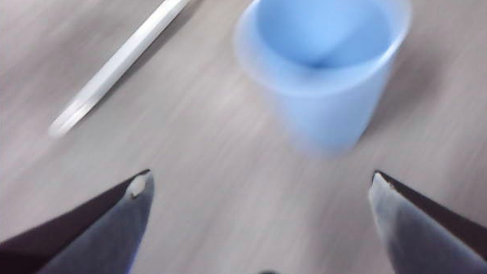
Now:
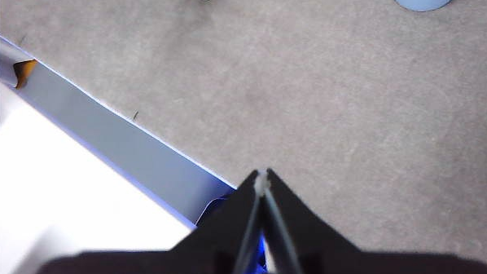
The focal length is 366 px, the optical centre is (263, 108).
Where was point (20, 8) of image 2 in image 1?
out of view
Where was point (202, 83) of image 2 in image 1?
hidden
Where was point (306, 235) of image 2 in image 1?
on the gripper
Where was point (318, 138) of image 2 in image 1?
out of view
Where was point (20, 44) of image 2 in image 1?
out of view
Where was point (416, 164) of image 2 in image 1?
out of view
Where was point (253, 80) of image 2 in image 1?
hidden
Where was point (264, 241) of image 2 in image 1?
on the gripper
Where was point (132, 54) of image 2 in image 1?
out of view
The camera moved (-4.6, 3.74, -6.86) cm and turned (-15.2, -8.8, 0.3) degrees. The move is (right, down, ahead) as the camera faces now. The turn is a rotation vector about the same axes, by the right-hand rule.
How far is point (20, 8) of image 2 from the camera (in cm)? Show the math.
Match in image 1: out of view, so can't triangulate
Estimated depth ≈ 49.1 cm
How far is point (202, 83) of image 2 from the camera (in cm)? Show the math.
Match in image 1: hidden, so can't triangulate
Estimated depth ≈ 37.0 cm
